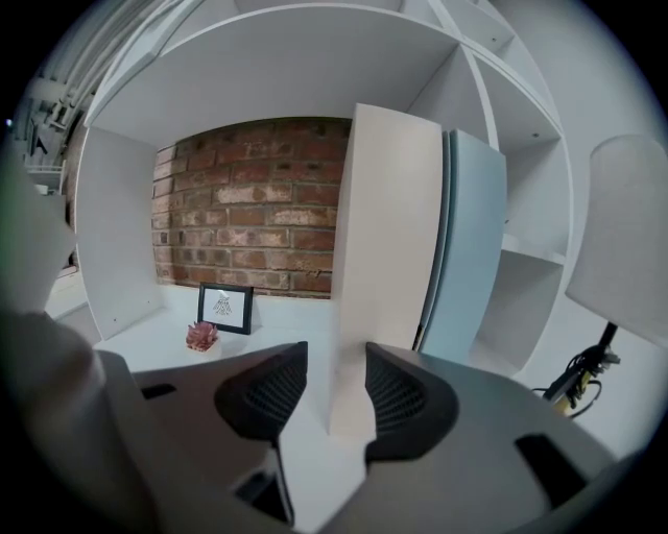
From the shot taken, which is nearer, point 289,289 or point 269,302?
point 269,302

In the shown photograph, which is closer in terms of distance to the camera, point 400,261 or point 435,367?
point 435,367

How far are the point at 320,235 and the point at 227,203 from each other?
0.928ft

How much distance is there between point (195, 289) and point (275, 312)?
242 mm

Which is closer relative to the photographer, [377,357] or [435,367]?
[435,367]

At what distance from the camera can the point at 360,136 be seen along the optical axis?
75 millimetres

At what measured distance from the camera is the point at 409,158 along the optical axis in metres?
0.078

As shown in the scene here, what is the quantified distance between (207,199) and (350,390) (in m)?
0.552

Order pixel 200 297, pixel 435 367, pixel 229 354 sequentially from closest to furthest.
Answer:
pixel 435 367, pixel 229 354, pixel 200 297

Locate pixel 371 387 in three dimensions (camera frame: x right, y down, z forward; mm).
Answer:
(21, 77, 84)

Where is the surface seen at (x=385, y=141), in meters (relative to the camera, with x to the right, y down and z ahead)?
(0.028, -0.074, 0.076)

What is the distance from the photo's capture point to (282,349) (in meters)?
0.083

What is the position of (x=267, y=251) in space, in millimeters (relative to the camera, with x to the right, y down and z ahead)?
(-188, -39, 407)

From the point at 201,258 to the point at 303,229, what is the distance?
1.114ft

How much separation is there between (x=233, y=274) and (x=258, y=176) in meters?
0.286

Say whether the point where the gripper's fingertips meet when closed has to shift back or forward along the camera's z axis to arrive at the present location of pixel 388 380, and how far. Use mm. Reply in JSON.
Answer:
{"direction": "back", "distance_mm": 40}

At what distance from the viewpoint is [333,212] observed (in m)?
0.389

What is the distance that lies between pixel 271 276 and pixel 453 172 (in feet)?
1.438

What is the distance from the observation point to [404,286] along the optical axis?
93 mm

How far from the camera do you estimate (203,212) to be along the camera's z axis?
0.372m

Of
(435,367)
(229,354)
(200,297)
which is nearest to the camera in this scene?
(435,367)

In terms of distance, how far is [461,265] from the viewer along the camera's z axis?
0.092 meters

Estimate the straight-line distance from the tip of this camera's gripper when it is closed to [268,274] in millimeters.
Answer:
365

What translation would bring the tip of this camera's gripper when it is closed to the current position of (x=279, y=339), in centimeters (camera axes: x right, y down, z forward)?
(-12.4, 11.3, 22.0)

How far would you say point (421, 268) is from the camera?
0.091 metres

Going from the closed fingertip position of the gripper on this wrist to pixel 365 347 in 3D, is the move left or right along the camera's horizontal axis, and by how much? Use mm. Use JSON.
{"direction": "right", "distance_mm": 26}

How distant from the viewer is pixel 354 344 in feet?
0.321
